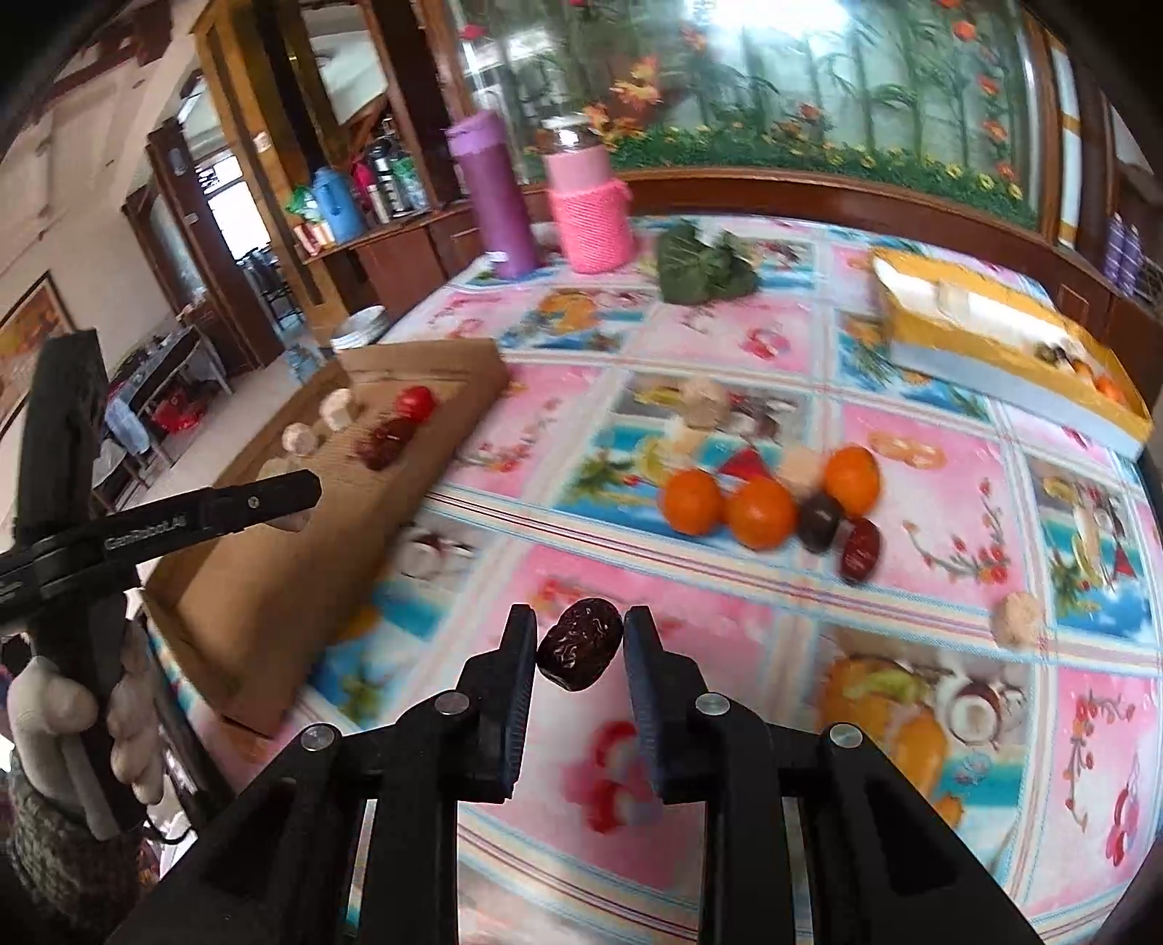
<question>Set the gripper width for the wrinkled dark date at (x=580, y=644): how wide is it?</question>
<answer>about 18 mm</answer>
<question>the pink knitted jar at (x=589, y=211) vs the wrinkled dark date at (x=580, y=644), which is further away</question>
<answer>the pink knitted jar</answer>
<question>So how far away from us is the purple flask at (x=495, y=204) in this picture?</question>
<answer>about 430 mm</answer>
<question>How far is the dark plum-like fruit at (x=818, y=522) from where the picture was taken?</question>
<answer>about 176 mm</answer>
